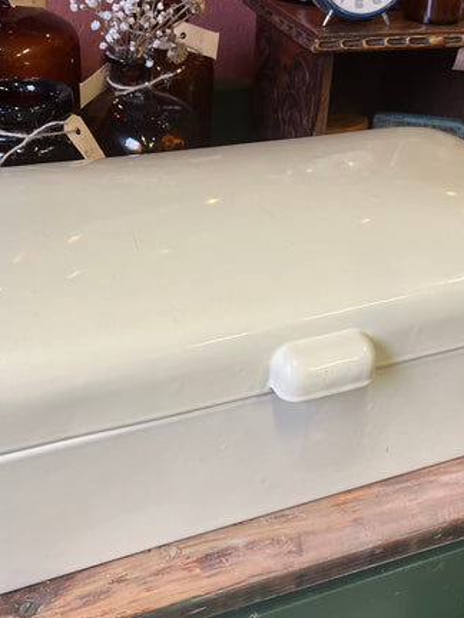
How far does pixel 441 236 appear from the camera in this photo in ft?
2.16

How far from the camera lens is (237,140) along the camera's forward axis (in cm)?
126

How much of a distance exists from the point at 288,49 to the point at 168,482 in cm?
67

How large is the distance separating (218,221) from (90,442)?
0.22m

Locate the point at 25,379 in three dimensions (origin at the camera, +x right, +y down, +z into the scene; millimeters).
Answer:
(-136, 46, 514)

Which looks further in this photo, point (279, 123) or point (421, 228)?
point (279, 123)

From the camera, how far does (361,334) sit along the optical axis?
60 centimetres

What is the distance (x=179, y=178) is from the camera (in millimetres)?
720

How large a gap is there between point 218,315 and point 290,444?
0.43ft

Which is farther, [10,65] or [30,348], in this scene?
[10,65]

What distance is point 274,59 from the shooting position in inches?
42.5

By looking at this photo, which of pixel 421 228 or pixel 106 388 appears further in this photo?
pixel 421 228

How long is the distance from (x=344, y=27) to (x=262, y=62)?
0.20 meters

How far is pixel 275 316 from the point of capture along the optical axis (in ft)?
1.87

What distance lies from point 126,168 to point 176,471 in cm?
31

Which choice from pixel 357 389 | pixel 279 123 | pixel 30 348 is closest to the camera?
pixel 30 348

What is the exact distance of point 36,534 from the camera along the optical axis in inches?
22.4

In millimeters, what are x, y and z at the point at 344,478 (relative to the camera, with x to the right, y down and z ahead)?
(97, 145, 679)

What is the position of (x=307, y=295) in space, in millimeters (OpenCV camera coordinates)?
(58, -11, 587)

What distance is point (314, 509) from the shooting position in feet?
2.22

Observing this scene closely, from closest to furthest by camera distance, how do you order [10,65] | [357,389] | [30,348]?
[30,348] < [357,389] < [10,65]

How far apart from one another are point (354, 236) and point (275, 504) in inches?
9.2

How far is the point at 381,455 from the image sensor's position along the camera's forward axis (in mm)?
680
